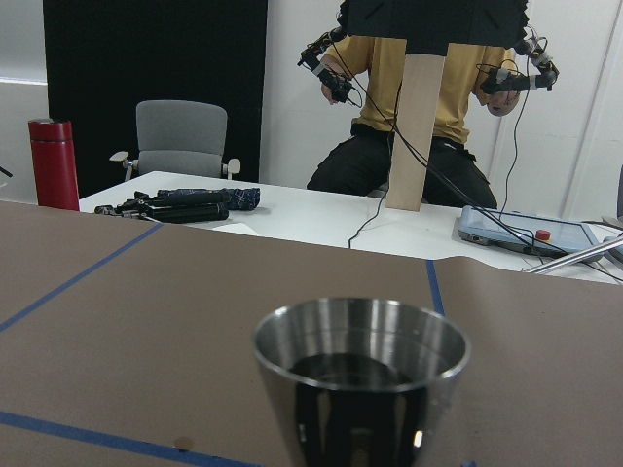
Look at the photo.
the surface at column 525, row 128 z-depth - 234.1 centimeters.
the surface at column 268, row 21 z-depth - 234.1 centimeters.
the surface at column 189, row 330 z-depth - 43.1 centimeters.
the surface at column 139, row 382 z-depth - 35.7 centimeters.
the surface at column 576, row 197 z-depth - 241.3 centimeters.
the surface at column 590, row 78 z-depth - 222.1 centimeters.
